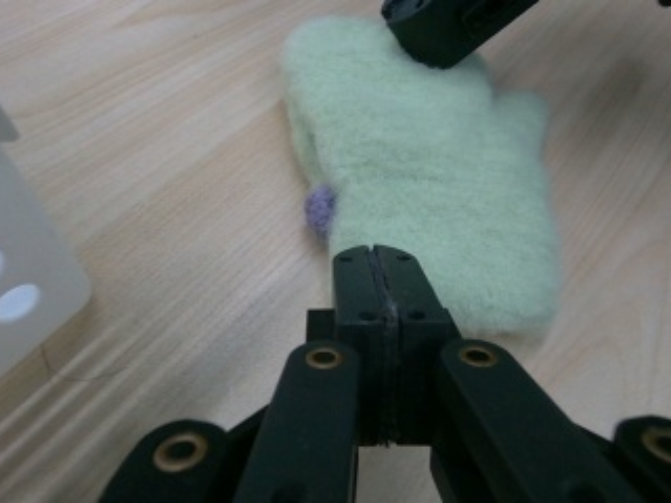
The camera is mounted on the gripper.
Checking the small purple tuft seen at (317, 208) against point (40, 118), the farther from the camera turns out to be point (40, 118).
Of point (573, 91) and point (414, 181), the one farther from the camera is point (573, 91).
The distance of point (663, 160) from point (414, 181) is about 11.8 cm.
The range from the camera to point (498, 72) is 17.8 cm.
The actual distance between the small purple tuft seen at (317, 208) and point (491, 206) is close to 4.3 cm.
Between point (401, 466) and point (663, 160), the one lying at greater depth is point (663, 160).
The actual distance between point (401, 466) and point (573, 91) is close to 15.6 cm.
